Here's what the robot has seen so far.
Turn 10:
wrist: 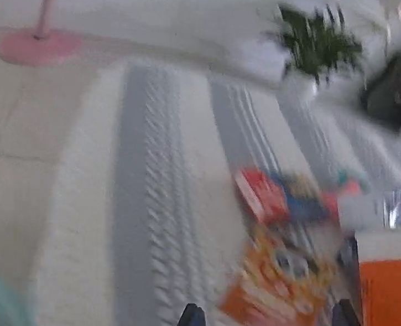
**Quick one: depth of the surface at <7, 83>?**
103.6 cm

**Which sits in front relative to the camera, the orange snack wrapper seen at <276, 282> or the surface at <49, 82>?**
the orange snack wrapper seen at <276, 282>

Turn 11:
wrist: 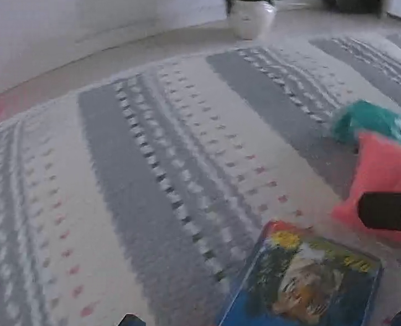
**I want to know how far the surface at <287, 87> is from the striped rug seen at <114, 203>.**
14.9 cm

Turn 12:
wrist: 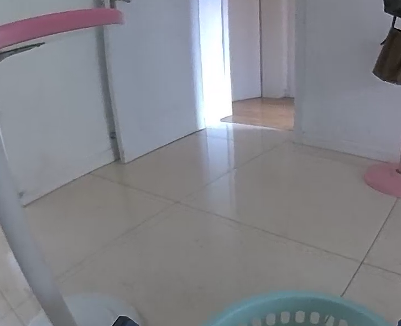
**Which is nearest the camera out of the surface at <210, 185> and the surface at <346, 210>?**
the surface at <346, 210>

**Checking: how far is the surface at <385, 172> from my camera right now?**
145.2 cm

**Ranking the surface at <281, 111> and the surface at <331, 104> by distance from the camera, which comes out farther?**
the surface at <281, 111>

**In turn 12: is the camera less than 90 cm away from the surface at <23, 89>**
nope

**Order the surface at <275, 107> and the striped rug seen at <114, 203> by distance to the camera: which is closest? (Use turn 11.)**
the striped rug seen at <114, 203>

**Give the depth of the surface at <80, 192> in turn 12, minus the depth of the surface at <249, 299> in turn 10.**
144.9 cm

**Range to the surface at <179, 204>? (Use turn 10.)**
29.2 cm

